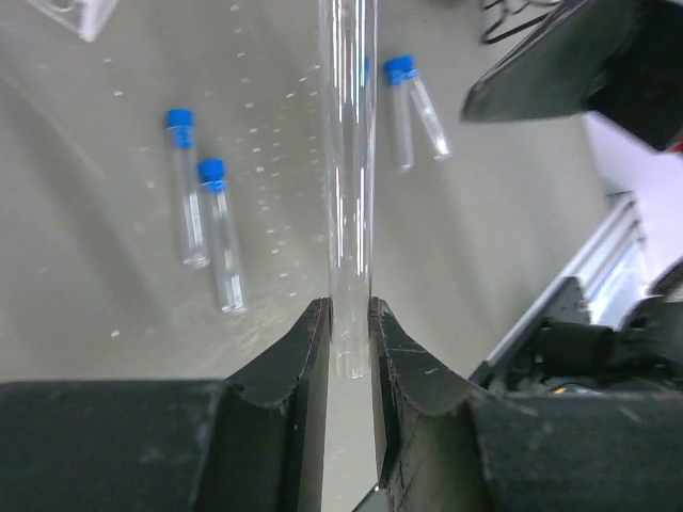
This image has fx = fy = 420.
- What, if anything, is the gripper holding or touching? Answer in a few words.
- A clear, see-through tube
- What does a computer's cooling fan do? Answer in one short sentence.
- It moves air through the computer to keep its parts from overheating.
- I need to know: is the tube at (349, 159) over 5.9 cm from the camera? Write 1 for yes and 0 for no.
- 1
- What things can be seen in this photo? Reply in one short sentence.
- There are clear tubes, some with blue caps, a dark gripper, a clear object at the top left, and some dark equipment on the right.
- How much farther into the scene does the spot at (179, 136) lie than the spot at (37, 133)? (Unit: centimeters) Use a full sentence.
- The spot at (179, 136) sits deeper in the scene than the spot at (37, 133), by 3.3 cm.
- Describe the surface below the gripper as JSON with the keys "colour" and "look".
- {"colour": "grey", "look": "smooth with small pale spots"}
